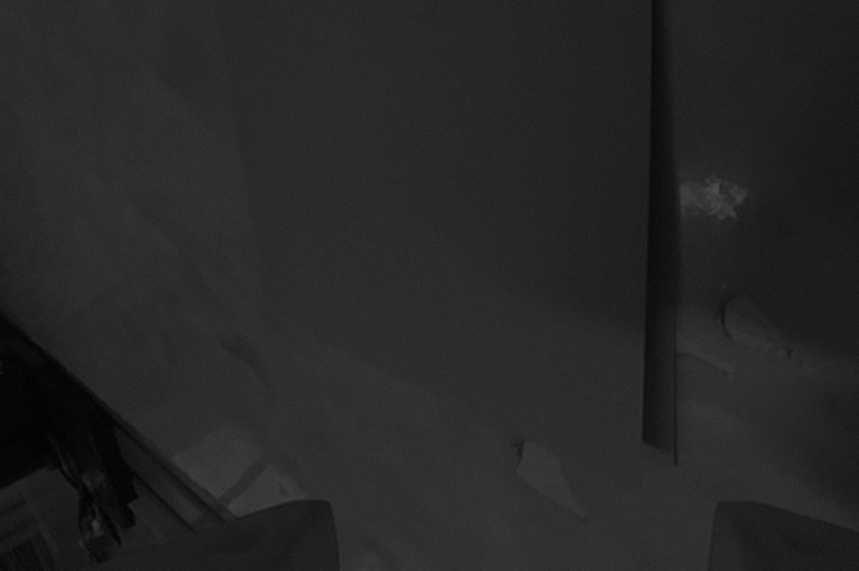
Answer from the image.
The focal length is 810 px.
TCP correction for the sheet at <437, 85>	Left: 1.3 centimetres / up: 4.0 centimetres.
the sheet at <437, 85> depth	12.2 centimetres.
